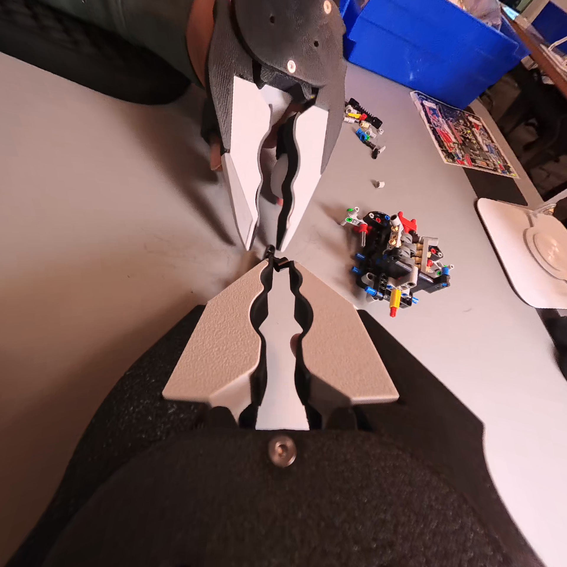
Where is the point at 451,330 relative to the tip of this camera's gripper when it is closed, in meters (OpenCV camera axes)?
(0.165, 0.061, 0.082)

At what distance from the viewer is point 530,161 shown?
1.385 metres

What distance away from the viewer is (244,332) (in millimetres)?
83

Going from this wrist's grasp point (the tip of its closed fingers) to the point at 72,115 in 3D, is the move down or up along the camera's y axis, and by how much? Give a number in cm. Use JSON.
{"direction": "up", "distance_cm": 11.8}

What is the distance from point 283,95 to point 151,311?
173 mm

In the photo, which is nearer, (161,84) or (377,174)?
(161,84)

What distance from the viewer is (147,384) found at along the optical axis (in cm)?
6.6

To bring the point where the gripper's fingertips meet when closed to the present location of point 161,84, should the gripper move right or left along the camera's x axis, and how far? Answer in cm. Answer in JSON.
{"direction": "left", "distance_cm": 10.8}

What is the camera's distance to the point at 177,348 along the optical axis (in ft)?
0.253

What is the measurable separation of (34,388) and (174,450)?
5.06 inches

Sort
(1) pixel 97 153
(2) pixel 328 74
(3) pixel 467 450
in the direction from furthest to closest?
(1) pixel 97 153
(2) pixel 328 74
(3) pixel 467 450

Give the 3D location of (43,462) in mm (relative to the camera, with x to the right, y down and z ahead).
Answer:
(-114, 85, 113)

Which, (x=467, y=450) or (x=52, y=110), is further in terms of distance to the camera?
(x=52, y=110)

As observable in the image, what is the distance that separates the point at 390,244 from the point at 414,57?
387 mm

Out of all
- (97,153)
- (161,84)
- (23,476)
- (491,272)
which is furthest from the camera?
(491,272)

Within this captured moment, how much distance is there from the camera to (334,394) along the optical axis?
0.216 ft

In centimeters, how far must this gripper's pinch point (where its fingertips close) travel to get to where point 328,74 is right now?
12.6

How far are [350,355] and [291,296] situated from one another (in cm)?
11.7

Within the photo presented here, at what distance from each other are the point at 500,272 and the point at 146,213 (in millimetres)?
399

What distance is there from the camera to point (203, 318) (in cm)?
8.9

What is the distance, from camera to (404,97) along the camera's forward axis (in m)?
0.404

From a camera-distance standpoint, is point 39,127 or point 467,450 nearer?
point 467,450

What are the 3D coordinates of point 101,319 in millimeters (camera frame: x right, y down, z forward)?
(-109, 21, 142)

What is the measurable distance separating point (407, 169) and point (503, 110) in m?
3.270

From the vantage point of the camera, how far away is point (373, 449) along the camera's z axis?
0.163 ft

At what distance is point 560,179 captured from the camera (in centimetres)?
178.6

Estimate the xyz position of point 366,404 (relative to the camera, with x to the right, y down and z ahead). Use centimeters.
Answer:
(2.2, 3.2, 6.3)
